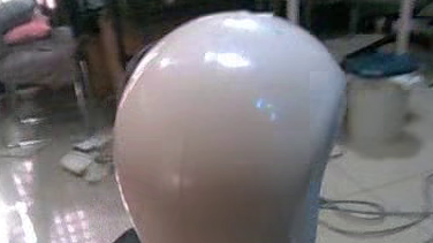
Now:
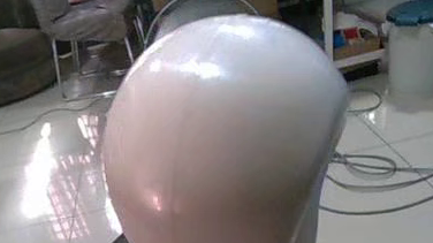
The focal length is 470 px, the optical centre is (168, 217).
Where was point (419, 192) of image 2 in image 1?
[414, 237]
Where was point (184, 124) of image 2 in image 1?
moved
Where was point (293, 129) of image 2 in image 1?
moved
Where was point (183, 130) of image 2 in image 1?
moved
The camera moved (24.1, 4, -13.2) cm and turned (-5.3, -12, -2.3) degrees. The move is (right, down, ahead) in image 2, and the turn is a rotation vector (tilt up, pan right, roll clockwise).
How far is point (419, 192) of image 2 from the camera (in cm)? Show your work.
In image 1: (414, 237)
Lens distortion: small
With the camera's turn undone = (414, 237) rotated by (5.3, 12, 2.3) degrees = (557, 207)
Disparity in x = 557 − 419 = 138 px
Pixels from centre = 557 − 168 = 389 px
Depth = (focal length × move right − pixels from centre × move ahead) ÷ disparity = (470 × 24.1 − 389 × (-13.2)) ÷ 138 = (11327 − (-5134.8)) ÷ 138 = 16461.8 ÷ 138 = 119.3 cm
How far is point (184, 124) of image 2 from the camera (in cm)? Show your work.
In image 1: it moved, so can't triangulate
Depth by eye ≈ 6.7 cm
